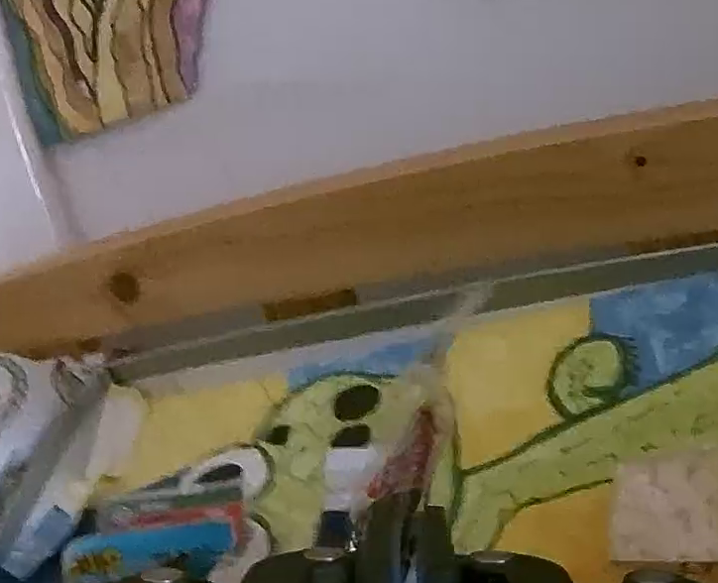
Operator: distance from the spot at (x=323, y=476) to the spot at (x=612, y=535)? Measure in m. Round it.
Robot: 0.14 m.
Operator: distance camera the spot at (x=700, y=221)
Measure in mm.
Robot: 296 mm.
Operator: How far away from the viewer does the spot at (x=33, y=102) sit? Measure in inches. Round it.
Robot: 18 in.
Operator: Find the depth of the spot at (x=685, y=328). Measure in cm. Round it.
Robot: 29 cm.
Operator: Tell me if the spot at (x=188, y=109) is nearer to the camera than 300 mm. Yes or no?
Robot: No.
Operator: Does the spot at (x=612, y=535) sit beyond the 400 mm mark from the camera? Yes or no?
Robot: No.
